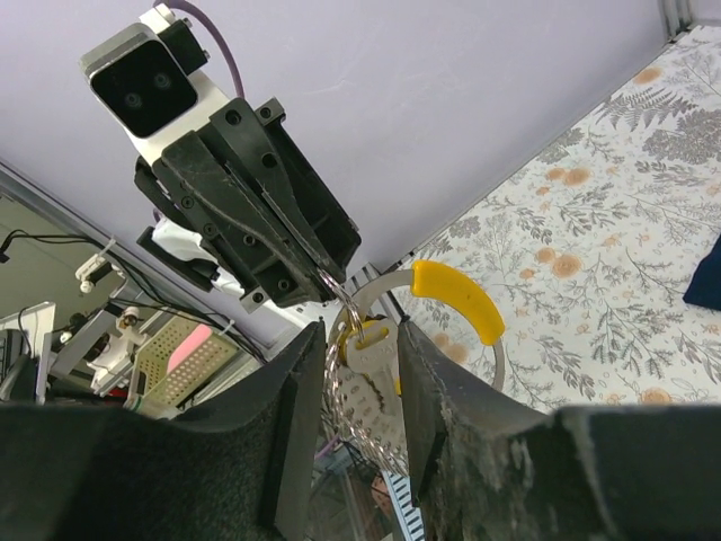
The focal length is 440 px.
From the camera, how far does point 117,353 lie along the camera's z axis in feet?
4.295

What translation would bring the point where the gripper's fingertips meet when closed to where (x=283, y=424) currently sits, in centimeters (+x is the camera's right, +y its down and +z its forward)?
(-1.3, 0.6, -7.6)

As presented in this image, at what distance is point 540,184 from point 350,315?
0.670 m

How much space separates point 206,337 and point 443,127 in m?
0.654

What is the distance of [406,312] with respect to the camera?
756 millimetres

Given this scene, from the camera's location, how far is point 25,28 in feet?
1.824

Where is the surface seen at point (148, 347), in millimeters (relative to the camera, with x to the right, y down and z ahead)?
(-574, 191, 1163)

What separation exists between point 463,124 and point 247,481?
0.828 m

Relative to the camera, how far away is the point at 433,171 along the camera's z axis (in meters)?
0.834

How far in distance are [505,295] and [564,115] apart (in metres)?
0.432

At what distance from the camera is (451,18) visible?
0.702 metres

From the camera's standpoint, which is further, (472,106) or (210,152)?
(472,106)

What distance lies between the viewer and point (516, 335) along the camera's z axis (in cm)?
59.8

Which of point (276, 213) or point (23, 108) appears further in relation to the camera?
point (23, 108)

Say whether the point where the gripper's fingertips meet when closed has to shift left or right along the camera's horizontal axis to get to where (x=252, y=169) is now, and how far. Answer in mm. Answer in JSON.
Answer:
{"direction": "left", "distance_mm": 53}

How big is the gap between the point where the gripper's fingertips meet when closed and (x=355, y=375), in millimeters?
36

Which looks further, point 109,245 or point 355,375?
point 109,245

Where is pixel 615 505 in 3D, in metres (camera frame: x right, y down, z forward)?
(0.017, 0.016, 0.030)

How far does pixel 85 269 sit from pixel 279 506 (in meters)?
1.972

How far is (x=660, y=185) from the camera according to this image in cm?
60.3

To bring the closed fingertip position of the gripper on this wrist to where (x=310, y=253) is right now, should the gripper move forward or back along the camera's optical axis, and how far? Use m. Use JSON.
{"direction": "forward", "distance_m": 0.030}

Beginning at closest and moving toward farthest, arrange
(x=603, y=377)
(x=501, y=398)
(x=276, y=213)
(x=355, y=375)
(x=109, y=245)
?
(x=501, y=398) < (x=355, y=375) < (x=276, y=213) < (x=603, y=377) < (x=109, y=245)

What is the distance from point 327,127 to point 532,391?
51.5 cm

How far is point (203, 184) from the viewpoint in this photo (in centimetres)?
21.3

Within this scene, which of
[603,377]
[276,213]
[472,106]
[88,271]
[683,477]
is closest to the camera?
[683,477]

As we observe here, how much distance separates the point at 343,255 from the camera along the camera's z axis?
0.794ft

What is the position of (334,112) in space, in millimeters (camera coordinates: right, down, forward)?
(-50, -271, 729)
